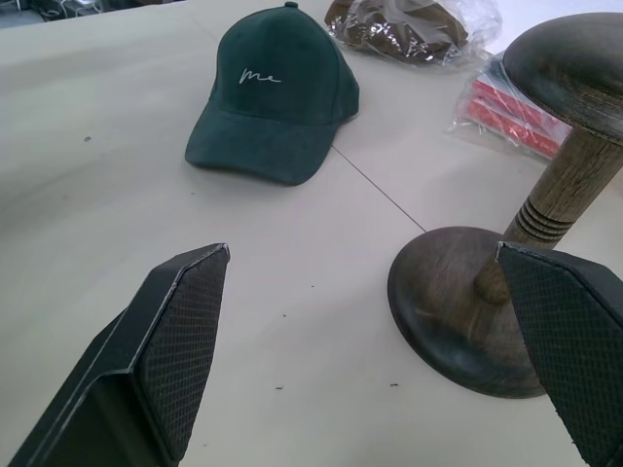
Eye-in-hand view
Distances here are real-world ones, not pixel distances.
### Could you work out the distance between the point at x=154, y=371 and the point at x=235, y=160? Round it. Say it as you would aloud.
Fourteen inches.

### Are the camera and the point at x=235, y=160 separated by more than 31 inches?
No.

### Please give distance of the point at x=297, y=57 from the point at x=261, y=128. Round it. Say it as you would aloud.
Three inches.

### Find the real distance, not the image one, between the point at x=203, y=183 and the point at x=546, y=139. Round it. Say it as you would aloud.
Sixteen inches.

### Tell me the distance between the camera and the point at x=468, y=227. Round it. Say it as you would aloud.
Fourteen inches.

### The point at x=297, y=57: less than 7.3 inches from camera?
No.

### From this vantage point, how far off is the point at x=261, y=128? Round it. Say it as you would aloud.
Sixteen inches.

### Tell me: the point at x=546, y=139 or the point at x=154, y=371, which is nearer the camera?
The point at x=154, y=371.

